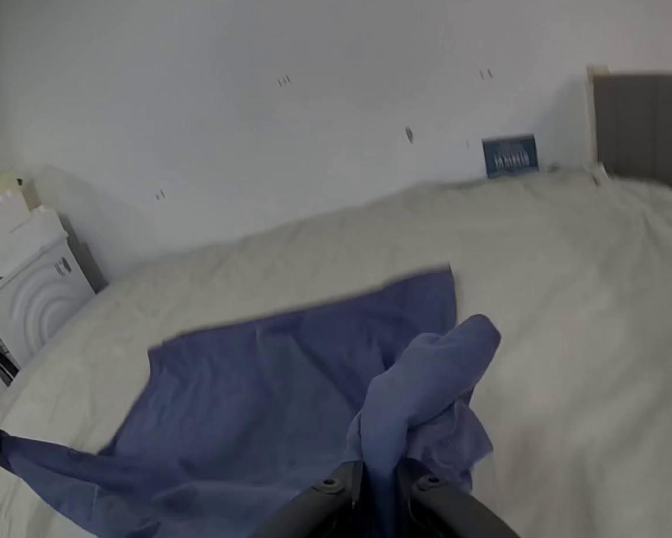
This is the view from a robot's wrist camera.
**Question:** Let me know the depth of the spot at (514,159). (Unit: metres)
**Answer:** Depth: 0.940 m.

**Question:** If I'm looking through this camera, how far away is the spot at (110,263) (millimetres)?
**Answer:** Its depth is about 1551 mm.

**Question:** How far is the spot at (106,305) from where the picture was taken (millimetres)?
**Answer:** It's about 928 mm away.

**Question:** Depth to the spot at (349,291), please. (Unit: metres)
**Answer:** I'd estimate 0.468 m.

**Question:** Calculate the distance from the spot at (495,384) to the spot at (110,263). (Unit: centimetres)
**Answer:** They're about 188.7 cm apart.

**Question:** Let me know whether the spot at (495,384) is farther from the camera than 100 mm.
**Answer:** yes

